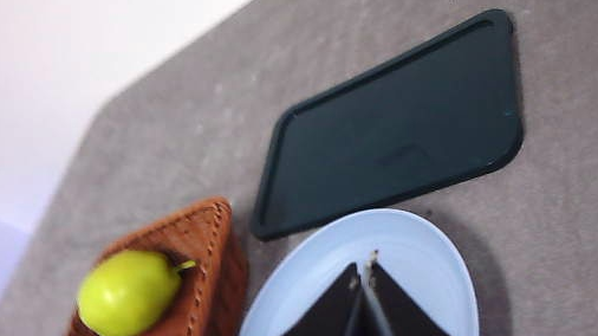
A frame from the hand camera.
Suppose the picture is rotated 270 degrees counterclockwise. Is the black tray at <423, 122> then in the top or bottom half? Bottom.
Would turning the camera right reduce the error in centring the black tray at <423, 122>? Yes.
